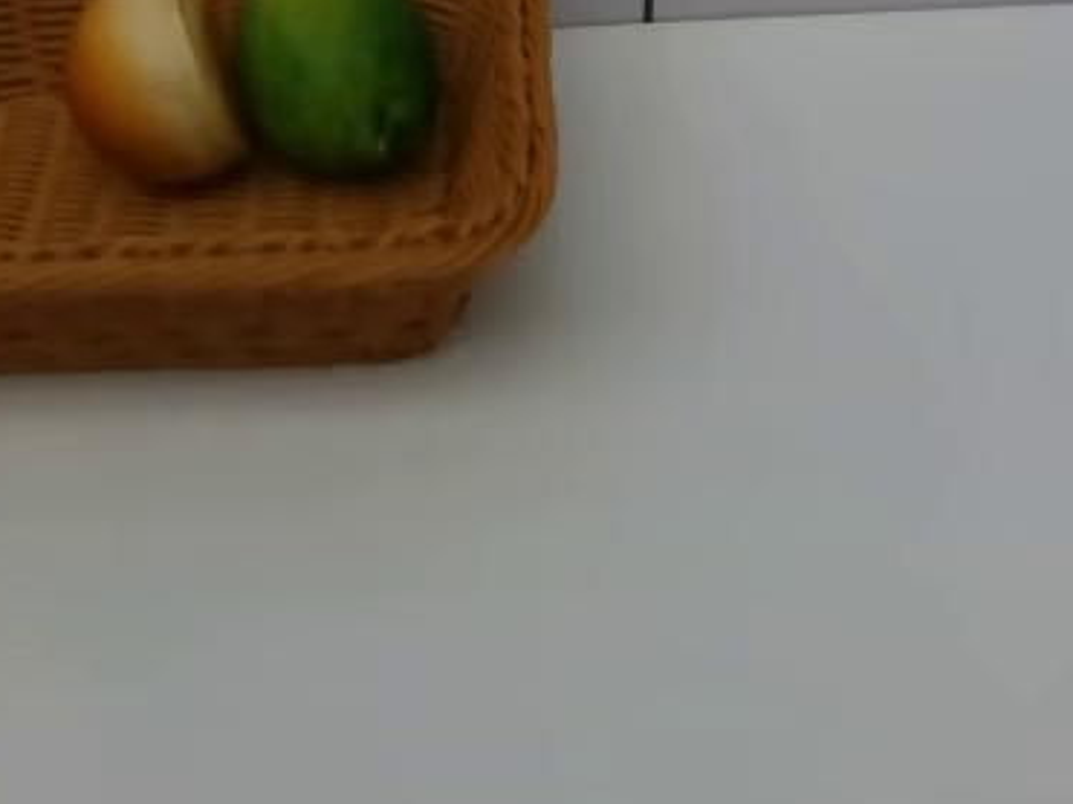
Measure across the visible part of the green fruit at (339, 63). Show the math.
Real span ≈ 6.0 cm
Endpoints: (238, 63), (435, 63)
Span in the image = 435 - 238 = 197 px
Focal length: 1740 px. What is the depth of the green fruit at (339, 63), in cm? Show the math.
Depth = focal length × real span / span in the image = 1740 × 6.0 / 197 = 53.0 cm
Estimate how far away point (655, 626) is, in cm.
43.8
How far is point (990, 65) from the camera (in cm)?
59.3
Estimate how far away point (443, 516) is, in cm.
47.0
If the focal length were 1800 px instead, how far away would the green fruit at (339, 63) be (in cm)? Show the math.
Depth = focal length × real span / span in the image = 1800 × 6.0 / 197 = 54.8 cm
